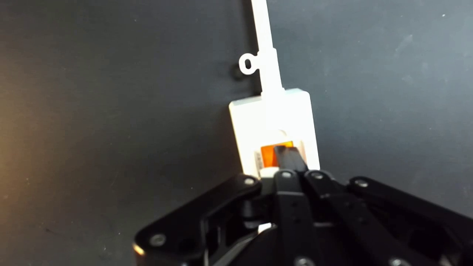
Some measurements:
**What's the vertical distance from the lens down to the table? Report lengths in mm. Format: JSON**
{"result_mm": 205}

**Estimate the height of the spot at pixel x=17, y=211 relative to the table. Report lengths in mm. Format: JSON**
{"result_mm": 0}

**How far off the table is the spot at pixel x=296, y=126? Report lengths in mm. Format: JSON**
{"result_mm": 26}

